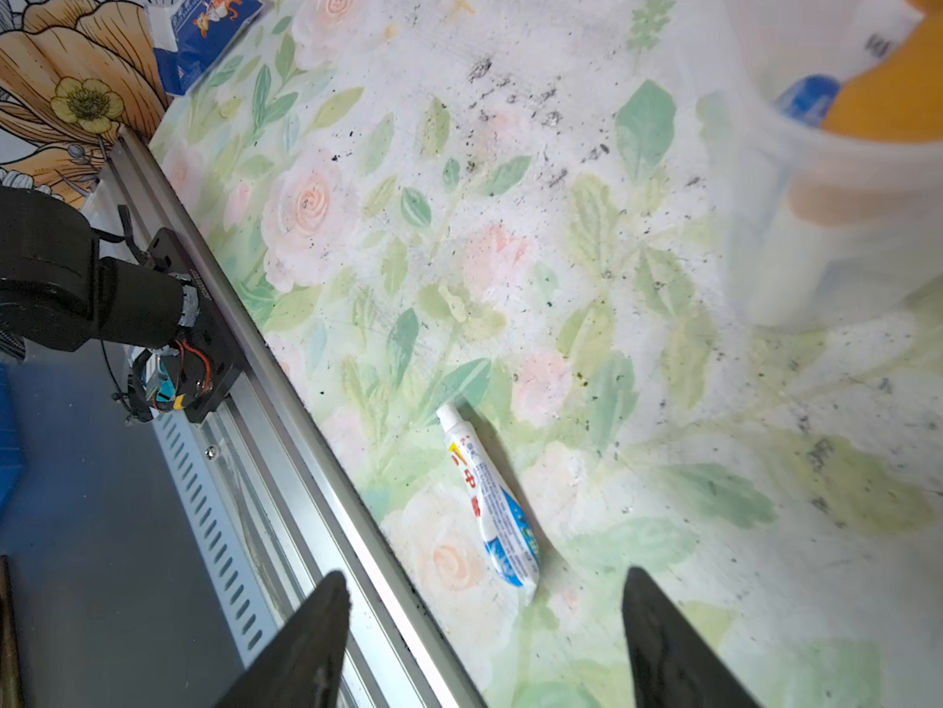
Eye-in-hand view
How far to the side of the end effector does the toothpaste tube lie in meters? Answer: right by 0.005
